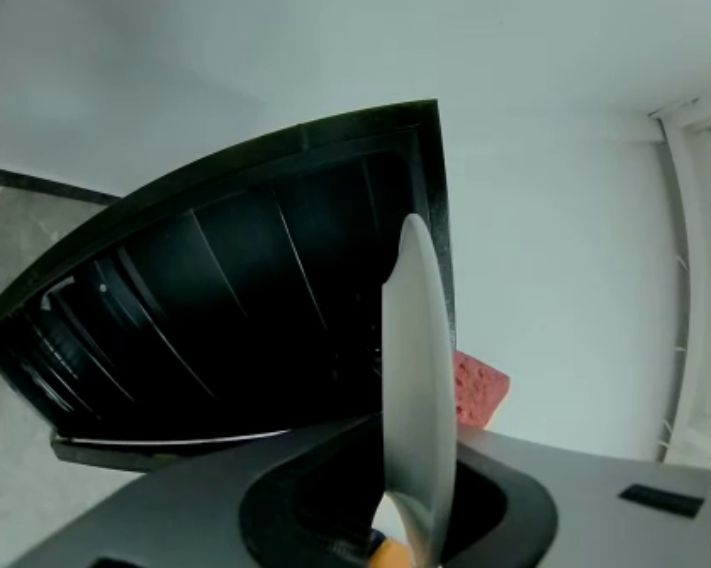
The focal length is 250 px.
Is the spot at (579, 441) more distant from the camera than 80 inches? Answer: No
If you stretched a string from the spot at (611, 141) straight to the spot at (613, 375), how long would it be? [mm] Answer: 1153 millimetres
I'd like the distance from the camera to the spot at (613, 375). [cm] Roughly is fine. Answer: 86 centimetres
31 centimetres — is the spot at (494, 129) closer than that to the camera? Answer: No
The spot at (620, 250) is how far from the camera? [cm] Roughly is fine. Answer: 80 centimetres
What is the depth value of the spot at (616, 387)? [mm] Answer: 862 millimetres
